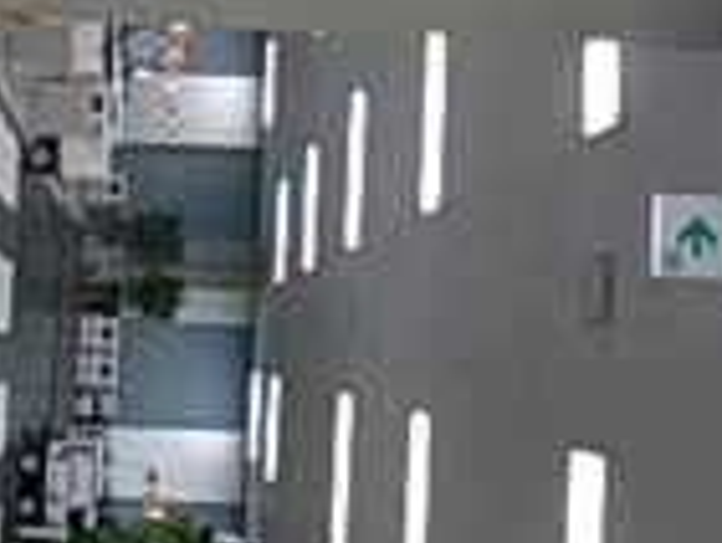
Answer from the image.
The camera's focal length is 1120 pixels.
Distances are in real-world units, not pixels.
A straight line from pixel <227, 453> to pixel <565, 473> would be 5.49 meters long.
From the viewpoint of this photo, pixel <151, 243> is 9.75 meters away.
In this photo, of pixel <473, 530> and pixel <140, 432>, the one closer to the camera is pixel <473, 530>.
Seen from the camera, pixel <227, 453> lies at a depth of 9.65 meters.
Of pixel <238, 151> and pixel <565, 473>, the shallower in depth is pixel <565, 473>.
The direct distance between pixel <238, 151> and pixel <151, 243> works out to 1.12 meters.
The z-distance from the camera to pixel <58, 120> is 8.33 meters.
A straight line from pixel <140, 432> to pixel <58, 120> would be 2.90 meters long.
